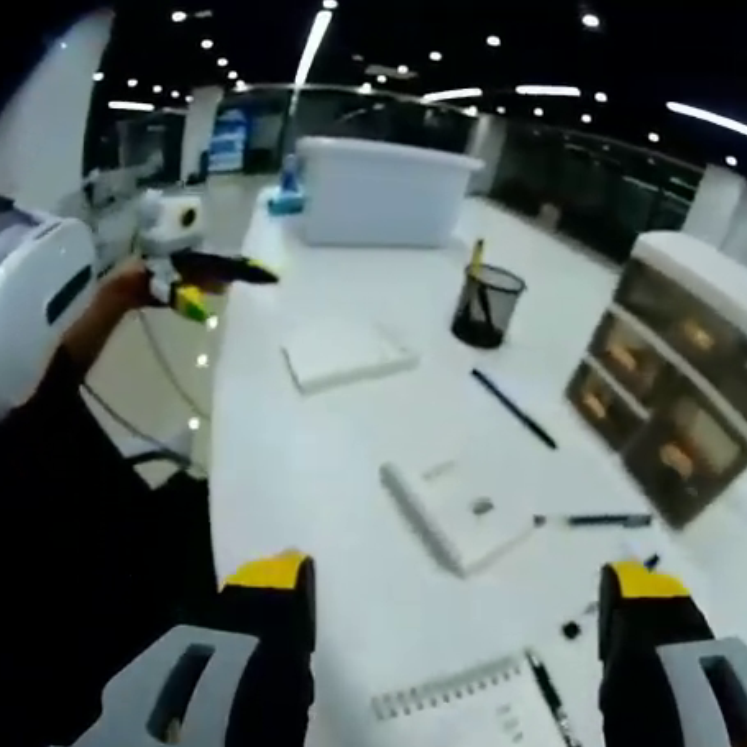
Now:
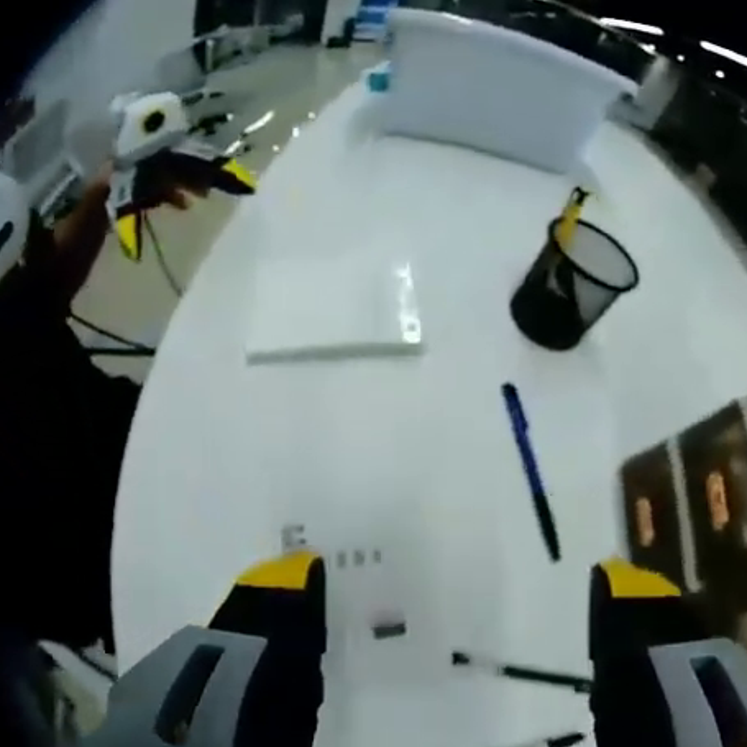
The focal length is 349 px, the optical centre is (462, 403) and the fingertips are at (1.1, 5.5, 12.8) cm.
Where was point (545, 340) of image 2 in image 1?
[482, 343]
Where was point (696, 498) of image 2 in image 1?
[617, 371]
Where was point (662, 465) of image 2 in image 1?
[589, 372]
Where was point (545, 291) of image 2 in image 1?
[471, 318]
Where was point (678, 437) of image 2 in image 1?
[588, 350]
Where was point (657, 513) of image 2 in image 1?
[601, 398]
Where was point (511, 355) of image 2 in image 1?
[466, 355]
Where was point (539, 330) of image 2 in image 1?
[475, 339]
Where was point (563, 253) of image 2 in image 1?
[479, 281]
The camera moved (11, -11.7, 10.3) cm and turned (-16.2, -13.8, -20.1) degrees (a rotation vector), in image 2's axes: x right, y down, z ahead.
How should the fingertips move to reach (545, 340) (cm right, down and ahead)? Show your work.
Same point in image 1: (482, 343)
Lens distortion: small
Corrected for the turn = (482, 343) rotated by (16.2, 13.8, 20.1) degrees = (616, 257)
Parallax in y = 257 - 340 = -83 px
Pixels from centre = 257 - 403 = -146 px
Depth = (focal length * move down - pixels from centre * move ahead) / parallax = (349 * (-11.7) - (-146) * 10.3) / (-83) = (-4083.3 - (-1503.8)) / (-83) = -2579.5 / (-83) = 31.1 cm
Right of the camera ≈ 7.6 cm
Down from the camera ≈ -5.8 cm
Offset = (right, down, depth) - fingertips = (7.6, -5.8, 31.1) - (1.1, 5.5, 12.8) = (6.5, -11.3, 18.3) cm
If I closed now, would that point be between the fingertips? no
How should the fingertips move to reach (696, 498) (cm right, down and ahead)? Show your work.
Same point in image 1: (617, 371)
Lens distortion: too large to triangulate
Depth by eye ≈ 18.6 cm
Right of the camera ≈ 15.4 cm
Down from the camera ≈ 6.3 cm
Offset = (right, down, depth) - fingertips = (15.4, 6.3, 18.6) - (1.1, 5.5, 12.8) = (14.3, 0.8, 5.8) cm
If I closed now, would that point be between the fingertips? no
